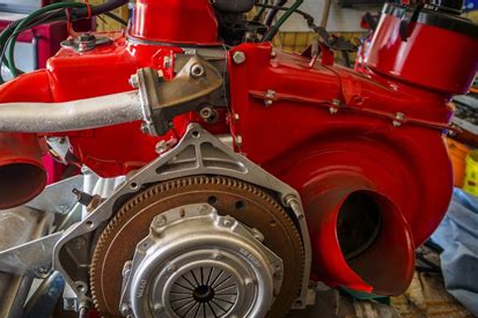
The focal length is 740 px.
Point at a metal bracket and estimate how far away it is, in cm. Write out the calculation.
Pixel: (185, 165)
Edges: (65, 233), (289, 186)
Apparent size = sqrt((289 - 65)**2 + (233 - 186)**2) = 229 px
Real size ~ 29.5 cm
Depth = focal length * real size / apparent size = 740 * 29.5 / 229 = 95.3 cm
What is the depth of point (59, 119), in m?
0.90
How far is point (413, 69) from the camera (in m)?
1.11
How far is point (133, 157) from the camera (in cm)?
105.9
